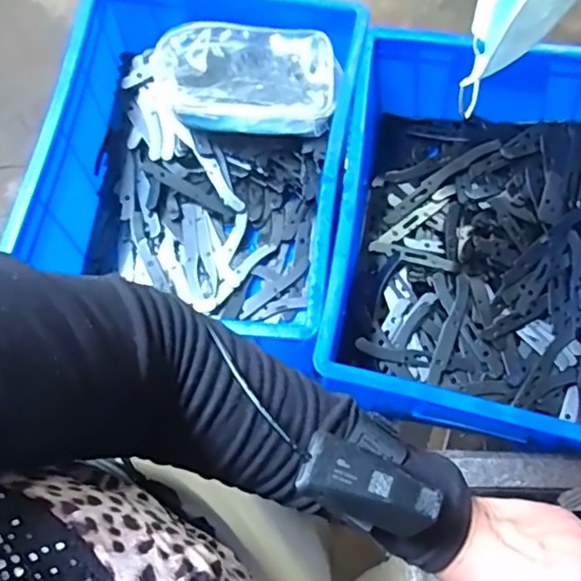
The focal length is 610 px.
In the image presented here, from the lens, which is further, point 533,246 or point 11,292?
point 533,246

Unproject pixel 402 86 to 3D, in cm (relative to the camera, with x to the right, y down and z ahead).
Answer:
(13.4, -23.6, 73.8)

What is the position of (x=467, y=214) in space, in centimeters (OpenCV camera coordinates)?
(19.7, -8.2, 67.1)

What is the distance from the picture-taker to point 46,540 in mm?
201

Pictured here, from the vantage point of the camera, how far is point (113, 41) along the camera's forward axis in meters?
0.751

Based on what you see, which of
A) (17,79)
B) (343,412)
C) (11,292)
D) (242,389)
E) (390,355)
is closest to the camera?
(11,292)

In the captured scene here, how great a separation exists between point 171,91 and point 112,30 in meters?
0.115

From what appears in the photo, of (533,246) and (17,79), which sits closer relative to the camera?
(533,246)

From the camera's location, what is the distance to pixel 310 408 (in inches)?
12.83

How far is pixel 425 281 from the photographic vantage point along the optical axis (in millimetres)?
641

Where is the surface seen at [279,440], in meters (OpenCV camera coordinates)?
(-0.005, 0.078, 0.310)

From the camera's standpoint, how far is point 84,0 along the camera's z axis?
2.285 feet

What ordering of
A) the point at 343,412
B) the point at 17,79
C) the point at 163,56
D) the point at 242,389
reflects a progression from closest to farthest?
the point at 242,389, the point at 343,412, the point at 163,56, the point at 17,79

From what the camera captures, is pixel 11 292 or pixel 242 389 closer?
pixel 11 292

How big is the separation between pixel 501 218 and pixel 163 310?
46.4 cm

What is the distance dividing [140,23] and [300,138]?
0.736ft

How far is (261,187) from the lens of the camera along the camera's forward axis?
2.452 feet

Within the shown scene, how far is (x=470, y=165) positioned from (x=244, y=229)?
0.270 metres

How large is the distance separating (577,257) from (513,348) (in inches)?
4.93

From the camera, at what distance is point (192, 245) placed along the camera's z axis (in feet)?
2.356

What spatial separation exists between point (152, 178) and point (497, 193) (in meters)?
0.392

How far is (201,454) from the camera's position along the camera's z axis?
31.7cm

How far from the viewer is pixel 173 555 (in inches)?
8.84
